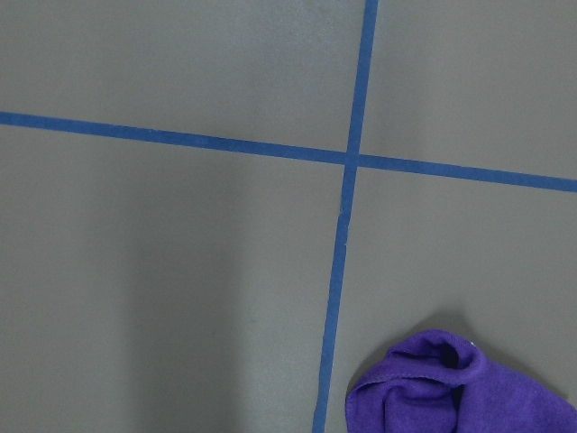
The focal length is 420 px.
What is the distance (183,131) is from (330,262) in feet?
0.51

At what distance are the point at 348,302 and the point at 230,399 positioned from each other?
0.403 feet

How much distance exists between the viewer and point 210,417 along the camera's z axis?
1.102 ft

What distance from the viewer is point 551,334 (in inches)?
13.35

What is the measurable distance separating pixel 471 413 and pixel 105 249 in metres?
0.30

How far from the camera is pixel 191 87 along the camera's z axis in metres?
0.33

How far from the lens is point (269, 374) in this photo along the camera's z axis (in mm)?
336

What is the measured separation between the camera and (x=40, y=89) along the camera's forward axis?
32.6 cm

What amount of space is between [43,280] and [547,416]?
407mm

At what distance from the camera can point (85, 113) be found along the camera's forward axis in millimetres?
327

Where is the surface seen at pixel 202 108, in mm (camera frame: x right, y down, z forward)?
(-69, -84, 328)

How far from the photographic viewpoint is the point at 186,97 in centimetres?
32.8

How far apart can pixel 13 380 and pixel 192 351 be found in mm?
146

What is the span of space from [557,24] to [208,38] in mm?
277

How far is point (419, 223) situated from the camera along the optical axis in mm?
333

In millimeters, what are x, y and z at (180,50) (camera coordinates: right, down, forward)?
(-85, -129, 327)

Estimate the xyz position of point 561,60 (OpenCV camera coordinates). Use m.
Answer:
(0.216, -0.123, 0.330)

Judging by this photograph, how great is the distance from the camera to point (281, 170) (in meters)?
0.33
